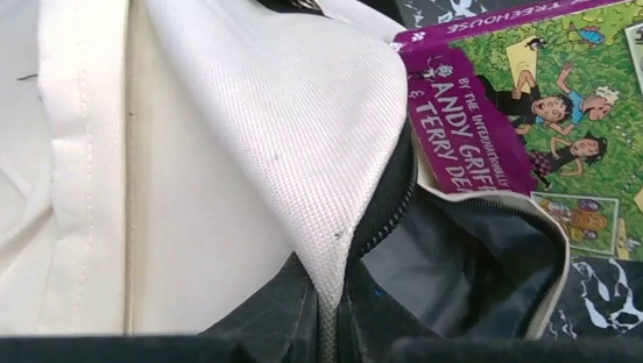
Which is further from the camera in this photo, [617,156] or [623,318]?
[623,318]

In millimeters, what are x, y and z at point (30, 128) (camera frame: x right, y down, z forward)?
(-183, -33, 321)

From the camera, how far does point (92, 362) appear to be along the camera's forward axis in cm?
3.3

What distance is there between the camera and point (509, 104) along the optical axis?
0.704ft

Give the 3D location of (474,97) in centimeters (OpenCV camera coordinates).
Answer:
(6.7, -3.7, 22.0)

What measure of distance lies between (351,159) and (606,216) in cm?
16.3

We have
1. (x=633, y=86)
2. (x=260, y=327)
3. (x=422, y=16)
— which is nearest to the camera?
(x=260, y=327)

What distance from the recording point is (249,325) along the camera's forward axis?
82 millimetres

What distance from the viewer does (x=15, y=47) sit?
33.8cm

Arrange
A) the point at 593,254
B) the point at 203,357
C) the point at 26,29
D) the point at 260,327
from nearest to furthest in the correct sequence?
the point at 203,357, the point at 260,327, the point at 593,254, the point at 26,29

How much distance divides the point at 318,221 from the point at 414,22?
0.303m

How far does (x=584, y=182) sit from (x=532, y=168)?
0.074 feet

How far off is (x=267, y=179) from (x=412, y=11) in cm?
29.9

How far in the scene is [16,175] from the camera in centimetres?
31.7

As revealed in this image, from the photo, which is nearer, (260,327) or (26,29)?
(260,327)

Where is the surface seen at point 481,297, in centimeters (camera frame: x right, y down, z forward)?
(11.0, 7.9, 34.0)

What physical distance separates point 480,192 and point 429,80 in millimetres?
63

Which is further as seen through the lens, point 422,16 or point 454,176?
point 422,16

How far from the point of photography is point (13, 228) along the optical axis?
311 millimetres

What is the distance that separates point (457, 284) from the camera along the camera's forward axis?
0.342m

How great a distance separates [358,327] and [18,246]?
0.298m

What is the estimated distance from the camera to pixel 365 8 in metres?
0.330

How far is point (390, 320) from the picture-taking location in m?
0.083
